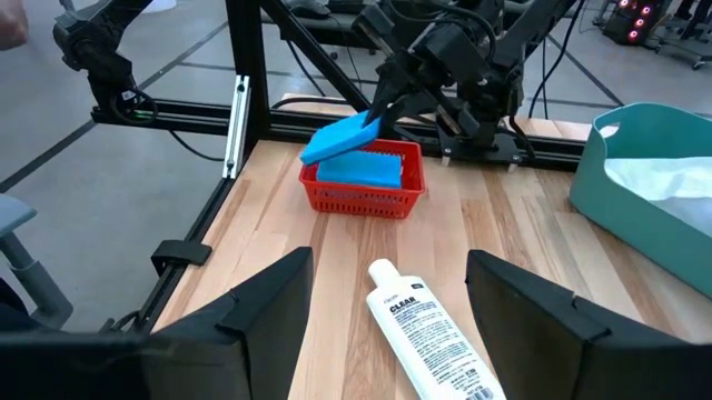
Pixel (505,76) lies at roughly 0.5 meters from the camera.
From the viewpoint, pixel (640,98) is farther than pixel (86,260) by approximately 1.6 meters.
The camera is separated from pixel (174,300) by 0.4 meters.
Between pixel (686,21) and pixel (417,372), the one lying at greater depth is pixel (686,21).
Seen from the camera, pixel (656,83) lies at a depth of 3.3 meters.
